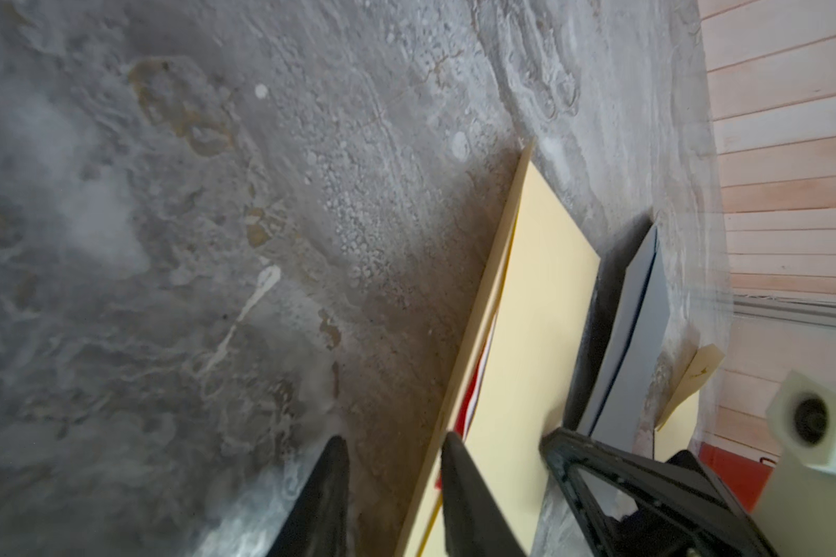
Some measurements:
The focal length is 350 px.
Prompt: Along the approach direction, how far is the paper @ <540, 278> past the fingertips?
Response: 8.6 centimetres

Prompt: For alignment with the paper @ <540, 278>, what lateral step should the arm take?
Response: 7.0 centimetres to the right

